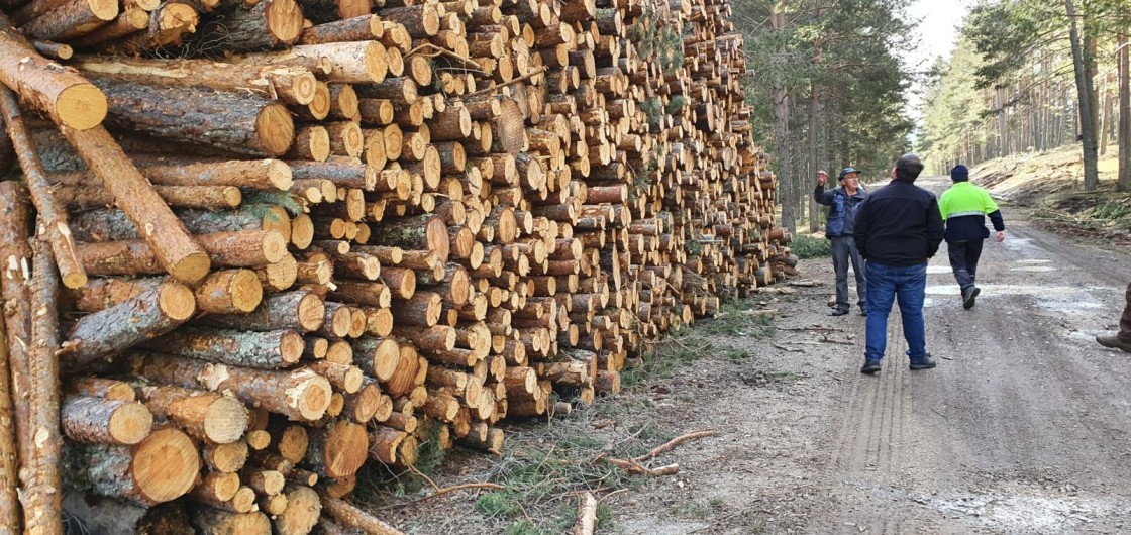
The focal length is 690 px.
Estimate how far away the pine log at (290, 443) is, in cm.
388.3
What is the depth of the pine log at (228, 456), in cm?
346.1
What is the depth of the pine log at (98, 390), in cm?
355.5
